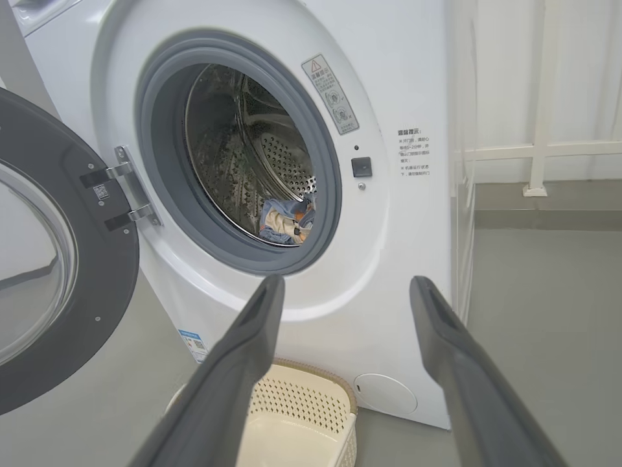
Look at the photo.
1. For this image, determine the depth of the white railing located at (538, 150). (in inches)
around 34.2 in
2. camera to the surface at (369, 343) distance pls
(in inches)
around 17.5 in
3. Which sits further from the lens, the surface at (247, 90) or the surface at (292, 318)?
the surface at (247, 90)
4. Tell me: the surface at (310, 425) or the surface at (116, 52), which is nearer the camera?
the surface at (116, 52)
5. Estimate depth: the surface at (57, 37). (in inches)
around 16.9 in
6. In the actual world, the white railing located at (538, 150) is how far from the surface at (369, 343) (inches)?
around 32.8 in
